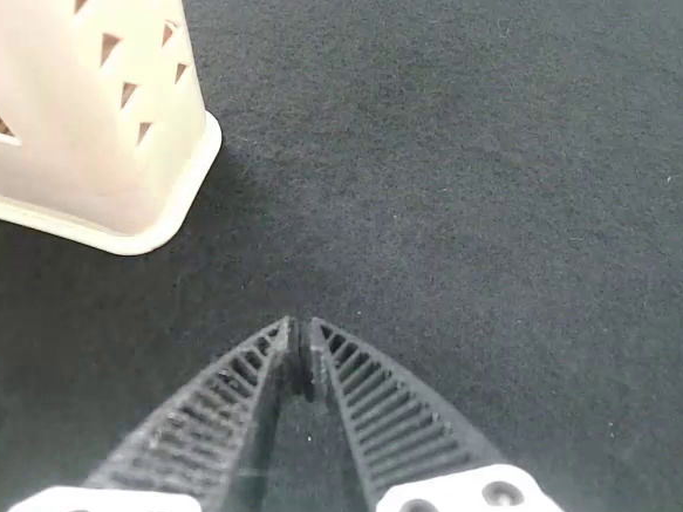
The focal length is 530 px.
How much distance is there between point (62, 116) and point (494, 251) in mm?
142

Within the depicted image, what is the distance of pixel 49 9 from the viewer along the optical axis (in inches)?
4.27

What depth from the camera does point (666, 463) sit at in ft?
0.536

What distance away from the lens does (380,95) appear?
22.0 cm

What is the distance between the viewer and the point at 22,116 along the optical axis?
131mm

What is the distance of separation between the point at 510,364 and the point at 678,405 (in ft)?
0.177

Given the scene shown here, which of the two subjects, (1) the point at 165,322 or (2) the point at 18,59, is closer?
(2) the point at 18,59

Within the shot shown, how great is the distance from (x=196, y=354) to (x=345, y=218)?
7.0cm

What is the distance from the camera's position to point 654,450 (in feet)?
0.541

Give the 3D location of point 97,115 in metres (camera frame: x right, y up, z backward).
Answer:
(-0.062, 0.036, -0.134)

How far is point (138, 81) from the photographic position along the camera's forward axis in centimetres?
14.7

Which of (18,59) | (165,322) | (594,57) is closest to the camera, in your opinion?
(18,59)

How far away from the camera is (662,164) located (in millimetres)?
213

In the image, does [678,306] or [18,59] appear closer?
[18,59]

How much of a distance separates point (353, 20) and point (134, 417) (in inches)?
7.33

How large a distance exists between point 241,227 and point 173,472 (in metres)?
0.114

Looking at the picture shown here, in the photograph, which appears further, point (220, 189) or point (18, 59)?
point (220, 189)

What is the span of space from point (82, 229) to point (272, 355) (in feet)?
0.341

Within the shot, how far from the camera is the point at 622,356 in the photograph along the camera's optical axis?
17.7 centimetres

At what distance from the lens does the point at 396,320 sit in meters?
0.178

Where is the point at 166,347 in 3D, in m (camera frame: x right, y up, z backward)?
(-0.055, -0.029, -0.169)

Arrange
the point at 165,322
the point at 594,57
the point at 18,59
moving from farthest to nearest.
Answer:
the point at 594,57, the point at 165,322, the point at 18,59

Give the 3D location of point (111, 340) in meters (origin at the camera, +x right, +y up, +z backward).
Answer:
(-0.073, -0.027, -0.169)
